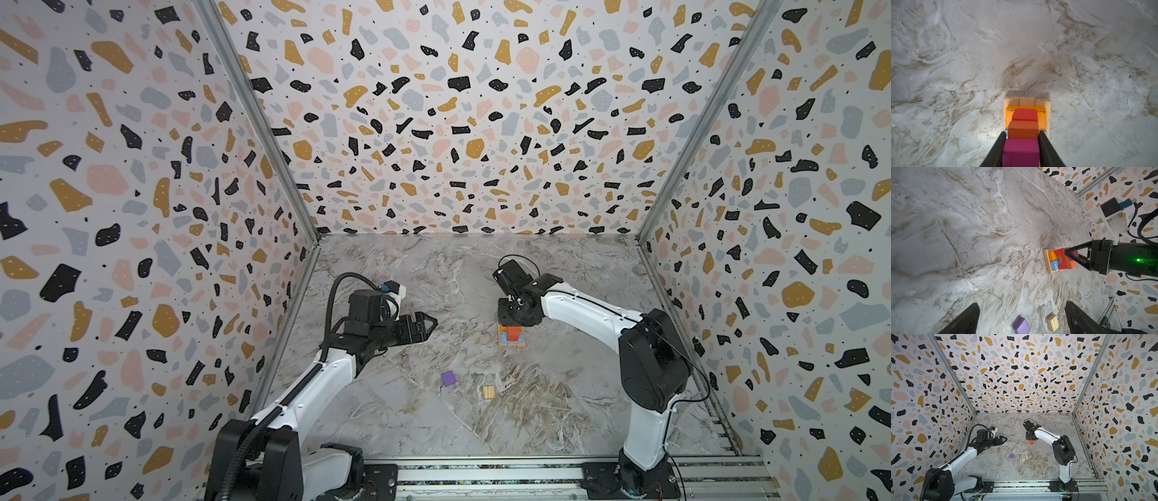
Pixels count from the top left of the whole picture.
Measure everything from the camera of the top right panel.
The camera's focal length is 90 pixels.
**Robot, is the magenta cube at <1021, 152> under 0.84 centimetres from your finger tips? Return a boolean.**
False

